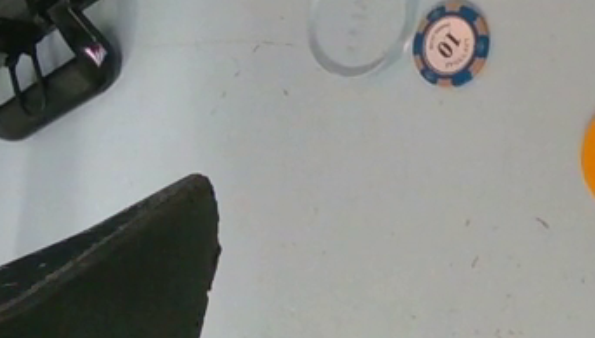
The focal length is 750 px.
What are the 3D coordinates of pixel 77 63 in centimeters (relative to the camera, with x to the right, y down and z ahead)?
(-13.4, -6.7, 49.5)

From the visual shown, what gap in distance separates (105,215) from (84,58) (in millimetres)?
99

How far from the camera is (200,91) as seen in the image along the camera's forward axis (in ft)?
1.495

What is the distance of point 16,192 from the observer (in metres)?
0.570

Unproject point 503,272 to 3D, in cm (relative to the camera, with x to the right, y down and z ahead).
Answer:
(9.1, 4.6, 32.6)

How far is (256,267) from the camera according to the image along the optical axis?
421 millimetres

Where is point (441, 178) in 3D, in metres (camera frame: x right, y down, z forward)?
(0.068, 0.005, 0.348)

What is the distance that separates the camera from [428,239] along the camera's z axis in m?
0.352

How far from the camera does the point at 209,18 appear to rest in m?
0.455

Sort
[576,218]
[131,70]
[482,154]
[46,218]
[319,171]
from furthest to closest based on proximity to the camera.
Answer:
[46,218] > [131,70] > [319,171] > [482,154] > [576,218]

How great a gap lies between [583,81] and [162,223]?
0.232m

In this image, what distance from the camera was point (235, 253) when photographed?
431mm

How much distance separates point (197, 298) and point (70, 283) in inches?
1.90

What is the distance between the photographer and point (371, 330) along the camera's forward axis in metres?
0.371

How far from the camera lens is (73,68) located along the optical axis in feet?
1.629

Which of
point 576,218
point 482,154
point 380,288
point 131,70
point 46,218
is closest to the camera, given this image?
point 576,218

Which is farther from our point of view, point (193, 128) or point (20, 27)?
point (20, 27)

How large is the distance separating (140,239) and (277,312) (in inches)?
11.82

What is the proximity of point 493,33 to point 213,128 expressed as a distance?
182 mm

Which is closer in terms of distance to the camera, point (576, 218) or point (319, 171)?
point (576, 218)

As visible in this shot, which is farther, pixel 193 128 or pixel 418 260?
pixel 193 128

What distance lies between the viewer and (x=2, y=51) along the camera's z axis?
0.522 meters

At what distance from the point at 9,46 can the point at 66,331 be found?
462mm
